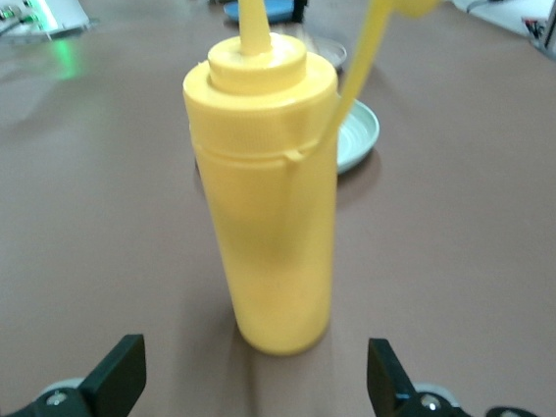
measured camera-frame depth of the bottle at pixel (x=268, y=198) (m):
0.151
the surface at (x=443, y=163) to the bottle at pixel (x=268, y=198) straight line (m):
0.294
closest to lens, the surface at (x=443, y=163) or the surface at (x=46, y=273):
surface at (x=46, y=273)
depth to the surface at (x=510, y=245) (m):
0.288
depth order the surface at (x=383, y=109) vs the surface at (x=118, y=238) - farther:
surface at (x=383, y=109)
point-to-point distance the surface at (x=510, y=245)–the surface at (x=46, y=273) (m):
0.366
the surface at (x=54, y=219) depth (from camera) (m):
0.360
